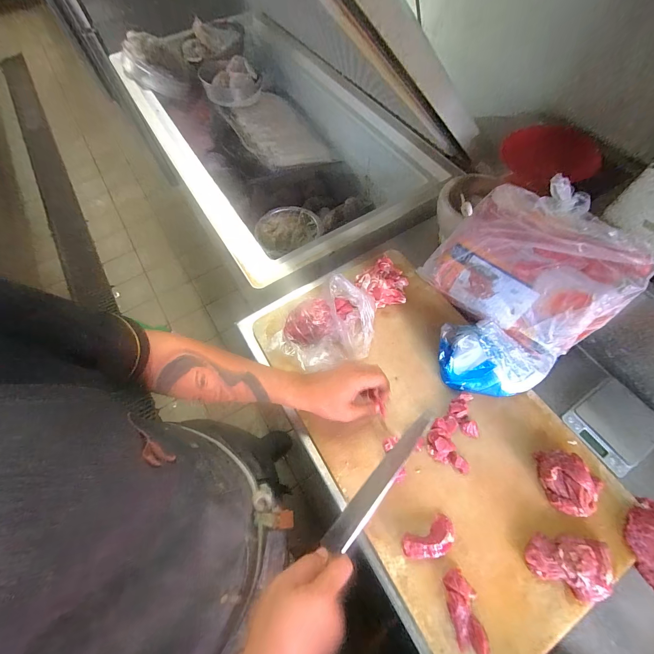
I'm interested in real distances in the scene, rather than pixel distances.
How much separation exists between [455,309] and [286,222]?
20.67 inches

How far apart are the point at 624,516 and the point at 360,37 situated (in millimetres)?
749

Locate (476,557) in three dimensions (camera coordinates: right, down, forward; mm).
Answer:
(202, 312, 411)

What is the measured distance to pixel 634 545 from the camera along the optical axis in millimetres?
405

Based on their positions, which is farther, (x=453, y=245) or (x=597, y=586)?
(x=453, y=245)

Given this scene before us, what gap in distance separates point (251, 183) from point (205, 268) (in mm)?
705

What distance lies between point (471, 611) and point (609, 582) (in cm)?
16.8

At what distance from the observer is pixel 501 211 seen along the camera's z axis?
51.2 cm

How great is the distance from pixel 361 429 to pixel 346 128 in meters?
1.10

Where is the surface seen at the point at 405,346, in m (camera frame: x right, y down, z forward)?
(0.144, 0.036, 0.554)

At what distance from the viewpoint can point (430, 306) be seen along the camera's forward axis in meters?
0.60

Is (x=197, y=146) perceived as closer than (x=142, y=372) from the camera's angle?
No

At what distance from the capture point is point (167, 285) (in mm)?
1881

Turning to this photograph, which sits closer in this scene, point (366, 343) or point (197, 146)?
point (366, 343)

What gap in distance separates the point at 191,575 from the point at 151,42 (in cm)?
151.3

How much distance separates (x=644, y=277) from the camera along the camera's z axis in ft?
1.41

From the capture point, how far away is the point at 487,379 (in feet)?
1.60

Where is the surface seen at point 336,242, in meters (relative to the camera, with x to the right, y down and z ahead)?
(0.024, -0.209, 0.752)

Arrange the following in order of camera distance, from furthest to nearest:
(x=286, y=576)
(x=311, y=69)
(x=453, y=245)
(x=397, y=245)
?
1. (x=311, y=69)
2. (x=397, y=245)
3. (x=453, y=245)
4. (x=286, y=576)

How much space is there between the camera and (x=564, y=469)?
0.42 metres

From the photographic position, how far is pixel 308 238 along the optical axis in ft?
2.75

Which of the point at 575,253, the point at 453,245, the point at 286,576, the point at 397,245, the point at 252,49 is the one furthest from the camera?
the point at 252,49

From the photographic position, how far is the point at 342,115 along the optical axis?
3.642 ft
